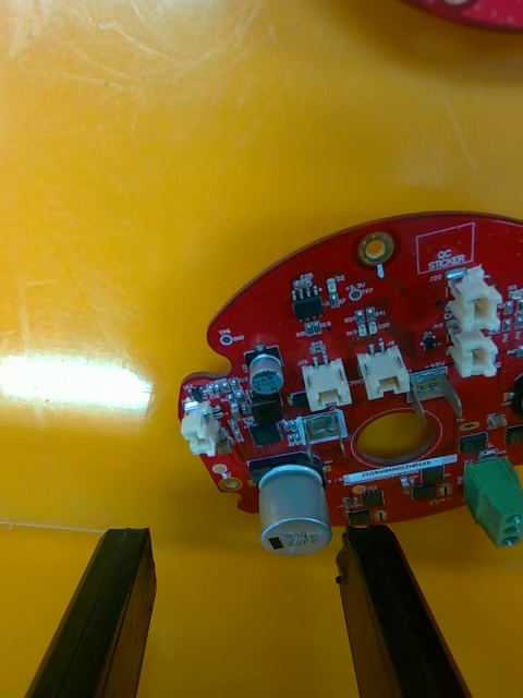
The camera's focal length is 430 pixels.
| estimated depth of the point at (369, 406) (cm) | 9 |
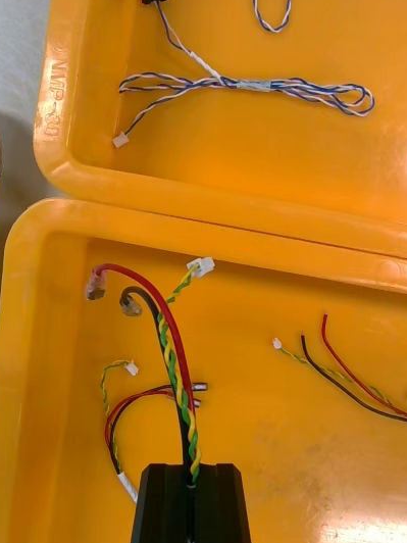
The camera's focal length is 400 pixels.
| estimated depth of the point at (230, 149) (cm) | 24 |
